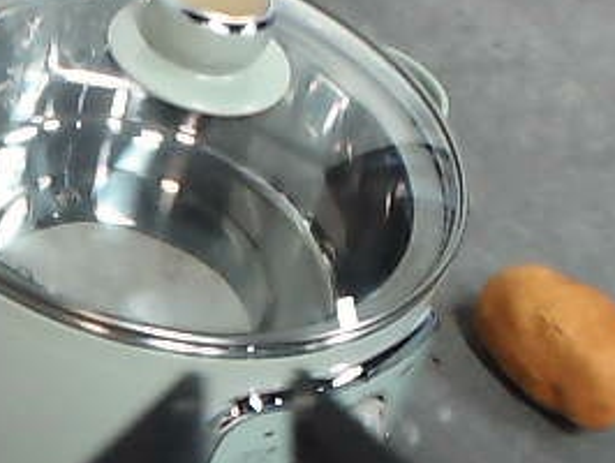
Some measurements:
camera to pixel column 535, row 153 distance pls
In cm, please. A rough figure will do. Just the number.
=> 72
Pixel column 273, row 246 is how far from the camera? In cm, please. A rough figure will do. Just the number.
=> 51
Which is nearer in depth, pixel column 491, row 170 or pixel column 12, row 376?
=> pixel column 12, row 376
